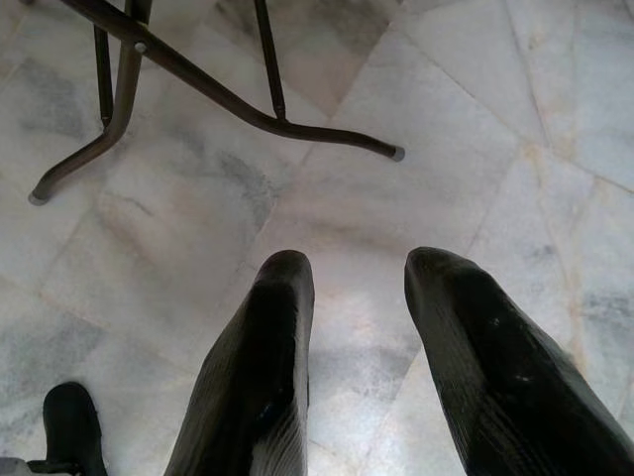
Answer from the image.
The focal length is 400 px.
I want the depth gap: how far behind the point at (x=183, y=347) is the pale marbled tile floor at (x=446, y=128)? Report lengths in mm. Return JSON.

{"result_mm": 111}

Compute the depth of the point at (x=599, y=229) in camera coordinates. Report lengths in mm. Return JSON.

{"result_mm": 725}

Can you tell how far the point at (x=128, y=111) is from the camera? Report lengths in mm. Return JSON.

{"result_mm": 481}

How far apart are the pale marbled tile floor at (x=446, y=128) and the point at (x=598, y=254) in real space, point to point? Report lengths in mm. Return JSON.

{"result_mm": 359}

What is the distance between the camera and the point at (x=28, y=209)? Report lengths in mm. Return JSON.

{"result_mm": 679}

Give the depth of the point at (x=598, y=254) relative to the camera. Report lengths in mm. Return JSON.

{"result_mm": 714}

